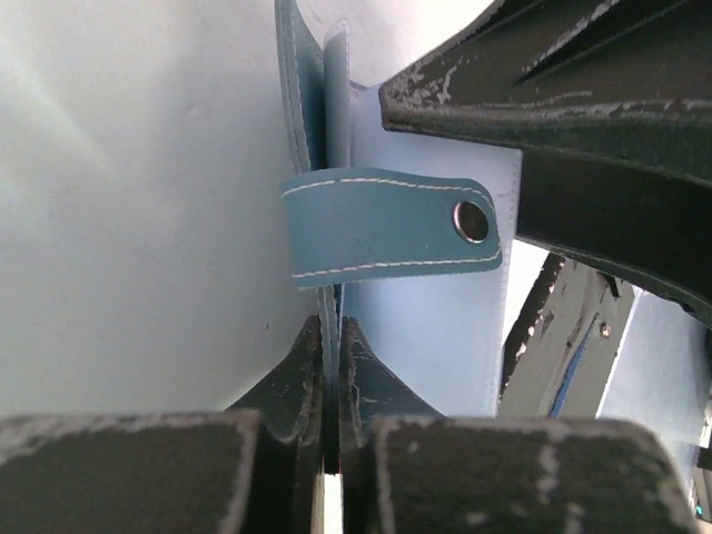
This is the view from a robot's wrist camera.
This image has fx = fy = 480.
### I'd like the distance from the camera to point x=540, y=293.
approximately 27.3 cm

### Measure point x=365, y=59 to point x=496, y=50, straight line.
approximately 6.3 cm

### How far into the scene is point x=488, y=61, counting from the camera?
approximately 11.3 cm

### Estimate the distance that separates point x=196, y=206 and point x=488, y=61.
approximately 8.0 cm

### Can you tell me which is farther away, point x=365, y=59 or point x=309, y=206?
point x=365, y=59

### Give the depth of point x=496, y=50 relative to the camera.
approximately 11.3 cm

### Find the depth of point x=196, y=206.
approximately 12.2 cm

